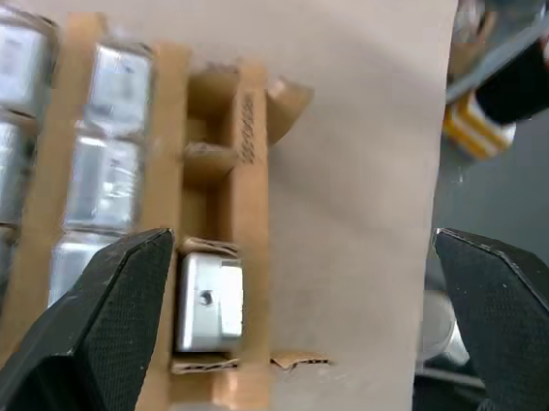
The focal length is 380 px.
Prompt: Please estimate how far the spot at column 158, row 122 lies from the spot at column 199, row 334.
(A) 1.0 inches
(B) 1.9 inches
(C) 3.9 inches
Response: (C)

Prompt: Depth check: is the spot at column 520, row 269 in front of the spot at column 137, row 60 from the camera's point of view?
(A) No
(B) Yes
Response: (B)

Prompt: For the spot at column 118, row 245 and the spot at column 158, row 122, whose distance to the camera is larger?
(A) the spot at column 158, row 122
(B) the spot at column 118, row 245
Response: (A)

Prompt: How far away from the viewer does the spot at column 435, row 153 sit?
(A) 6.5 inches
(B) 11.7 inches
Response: (B)

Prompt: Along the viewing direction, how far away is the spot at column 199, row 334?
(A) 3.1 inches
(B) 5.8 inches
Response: (B)

